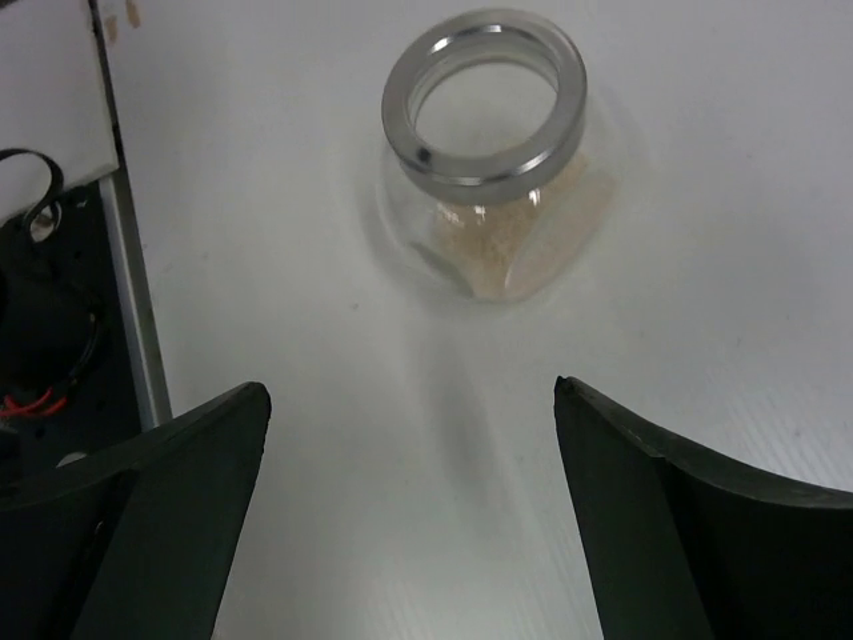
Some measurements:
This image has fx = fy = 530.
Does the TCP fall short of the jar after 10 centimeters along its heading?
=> No
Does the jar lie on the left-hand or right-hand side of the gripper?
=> Right
